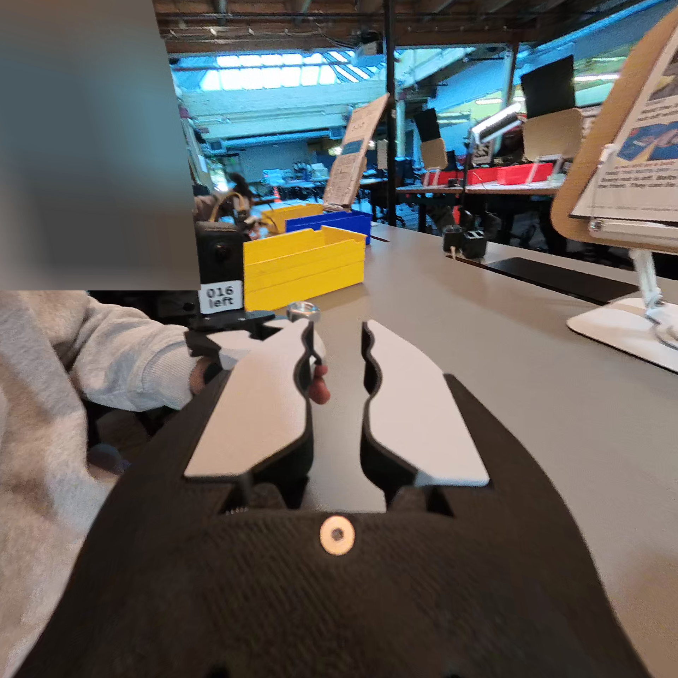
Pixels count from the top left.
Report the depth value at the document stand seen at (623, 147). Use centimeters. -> Approx. 31.0 centimeters
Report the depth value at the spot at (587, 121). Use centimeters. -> Approx. 219.0 centimeters
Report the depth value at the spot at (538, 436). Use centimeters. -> Approx. 25.7 centimeters
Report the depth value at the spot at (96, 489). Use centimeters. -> Approx. 24.0 centimeters
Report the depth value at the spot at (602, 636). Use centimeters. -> Approx. 4.3 centimeters
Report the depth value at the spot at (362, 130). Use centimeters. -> Approx. 122.1 centimeters
